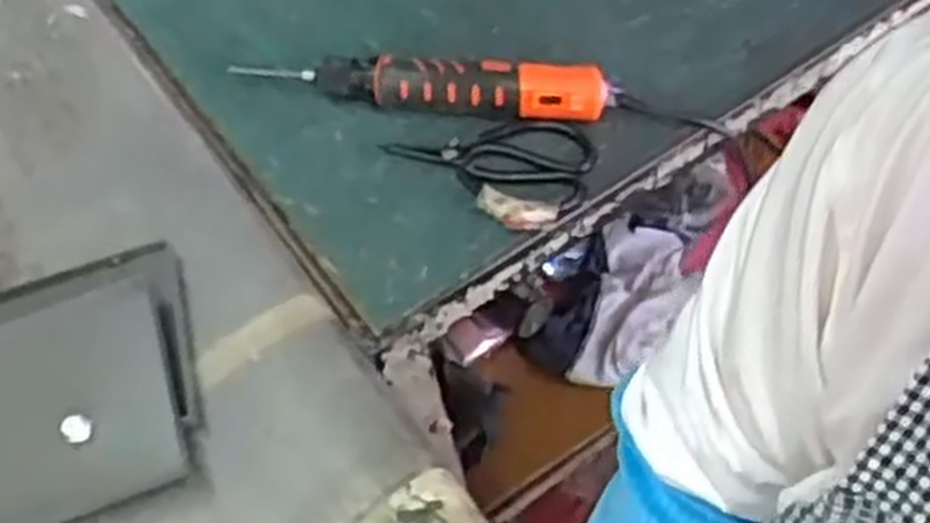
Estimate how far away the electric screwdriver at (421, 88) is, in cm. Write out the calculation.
Opposite edges: (230, 74), (615, 96)
Real span parallel to the image plane ≈ 30.8 cm
Span in pixels = √((615 − 230)² + (96 − 74)²) = 386 px
Focal length ≈ 1070 px
Distance from the camera = focal length × real span ÷ span in pixels = 1070 × 30.8 ÷ 386 = 85.4 cm
